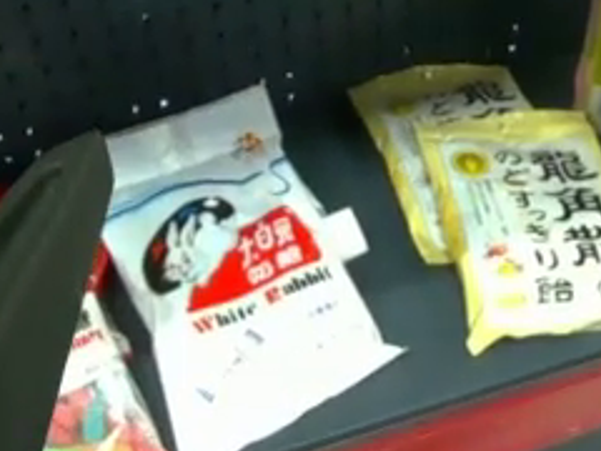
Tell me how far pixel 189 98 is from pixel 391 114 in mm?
154

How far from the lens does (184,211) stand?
20.49 inches

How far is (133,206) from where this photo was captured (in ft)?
1.720

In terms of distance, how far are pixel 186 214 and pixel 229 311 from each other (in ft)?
0.237

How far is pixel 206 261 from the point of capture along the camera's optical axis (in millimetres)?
499

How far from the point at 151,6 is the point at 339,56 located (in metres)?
0.151

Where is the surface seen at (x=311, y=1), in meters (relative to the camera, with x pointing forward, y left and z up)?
(0.604, -0.009, 0.165)

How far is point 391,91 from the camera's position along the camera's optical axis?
645 millimetres

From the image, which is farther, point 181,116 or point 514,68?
point 514,68

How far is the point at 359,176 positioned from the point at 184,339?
190 mm

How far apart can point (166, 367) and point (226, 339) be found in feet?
0.120

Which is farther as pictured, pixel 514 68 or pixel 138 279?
pixel 514 68

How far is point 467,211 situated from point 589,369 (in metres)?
0.126

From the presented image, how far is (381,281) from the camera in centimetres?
53.3

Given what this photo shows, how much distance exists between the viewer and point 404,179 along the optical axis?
0.579 m

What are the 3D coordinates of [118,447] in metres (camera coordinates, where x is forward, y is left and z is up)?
(0.456, 0.096, -0.120)

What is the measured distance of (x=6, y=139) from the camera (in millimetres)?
610

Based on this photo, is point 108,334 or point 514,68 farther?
point 514,68

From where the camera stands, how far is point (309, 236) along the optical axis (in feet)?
1.675

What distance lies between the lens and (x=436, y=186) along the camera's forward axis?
0.558 metres

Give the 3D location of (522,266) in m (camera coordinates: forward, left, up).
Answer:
(0.507, -0.140, -0.027)
